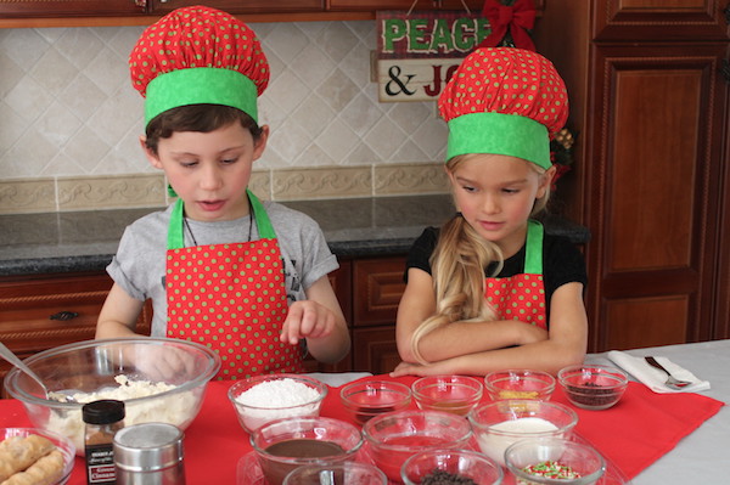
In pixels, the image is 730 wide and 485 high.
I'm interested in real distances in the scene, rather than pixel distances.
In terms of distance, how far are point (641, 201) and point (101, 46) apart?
1.86 metres

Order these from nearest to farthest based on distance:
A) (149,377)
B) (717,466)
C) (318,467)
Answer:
(318,467) → (717,466) → (149,377)

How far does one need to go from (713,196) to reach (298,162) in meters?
1.42

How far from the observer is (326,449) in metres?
0.90

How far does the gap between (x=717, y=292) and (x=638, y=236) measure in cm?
39

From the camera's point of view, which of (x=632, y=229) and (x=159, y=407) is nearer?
(x=159, y=407)

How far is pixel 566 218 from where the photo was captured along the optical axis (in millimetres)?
2537

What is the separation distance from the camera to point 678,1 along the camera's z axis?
93.7 inches

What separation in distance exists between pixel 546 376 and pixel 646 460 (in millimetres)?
216

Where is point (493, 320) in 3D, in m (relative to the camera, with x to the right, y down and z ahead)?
(0.25, 0.15, 1.50)

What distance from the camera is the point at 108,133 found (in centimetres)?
264

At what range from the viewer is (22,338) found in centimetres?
215

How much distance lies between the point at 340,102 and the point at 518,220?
4.71 ft

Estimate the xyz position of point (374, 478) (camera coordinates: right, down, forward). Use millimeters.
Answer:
(10, 258, 837)

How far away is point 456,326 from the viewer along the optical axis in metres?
1.40

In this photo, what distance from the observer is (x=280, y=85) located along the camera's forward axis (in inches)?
107

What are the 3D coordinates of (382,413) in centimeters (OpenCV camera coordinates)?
(2, 24, 107)

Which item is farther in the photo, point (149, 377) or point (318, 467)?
point (149, 377)

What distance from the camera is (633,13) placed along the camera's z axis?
2357 mm

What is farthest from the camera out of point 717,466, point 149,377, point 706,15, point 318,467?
point 706,15

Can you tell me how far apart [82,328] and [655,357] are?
155 cm

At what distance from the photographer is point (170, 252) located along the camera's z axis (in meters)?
1.51

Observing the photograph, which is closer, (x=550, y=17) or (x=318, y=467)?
(x=318, y=467)
